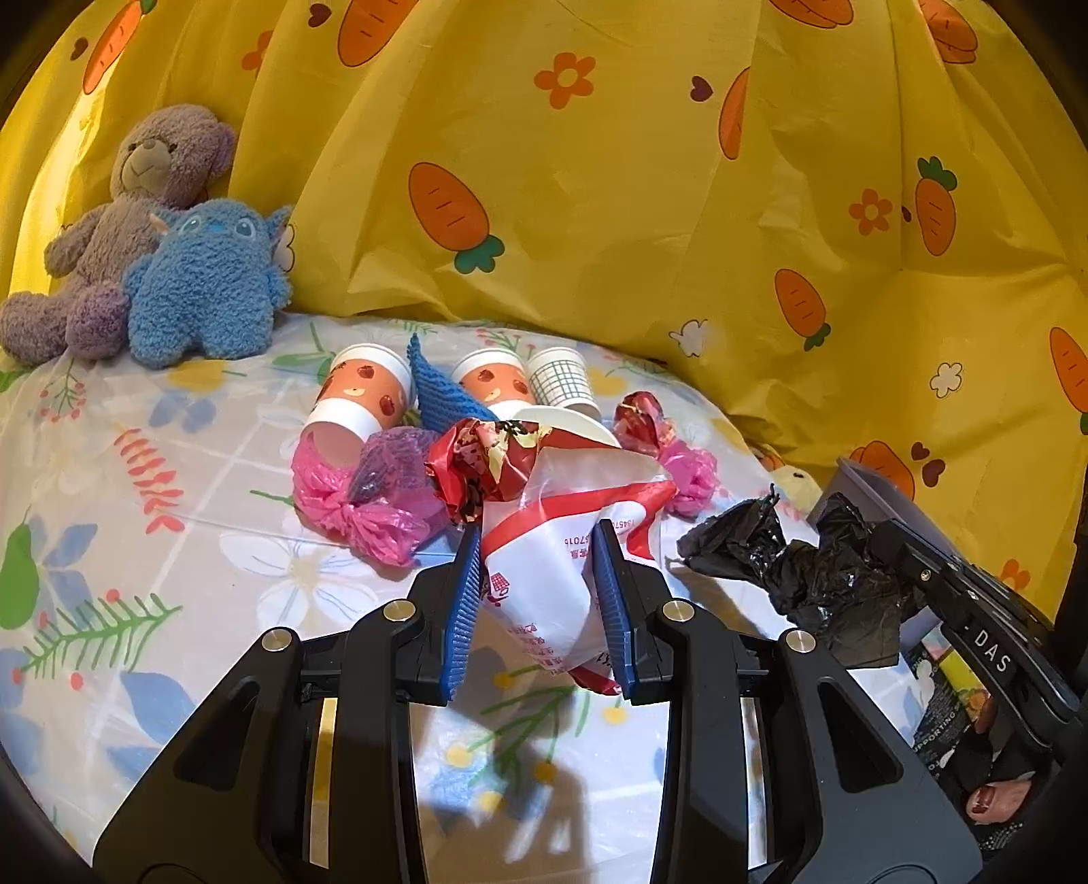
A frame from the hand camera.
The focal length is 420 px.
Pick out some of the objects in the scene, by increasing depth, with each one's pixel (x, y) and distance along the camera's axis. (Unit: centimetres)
black plastic bag: [835, 591]; 15.3 cm
pink plastic bag: [385, 507]; 19.8 cm
orange paper cup: [367, 390]; 25.2 cm
pink plastic bag: [641, 426]; 30.7 cm
orange paper cup: [496, 377]; 31.3 cm
white checkered paper cup: [557, 377]; 36.9 cm

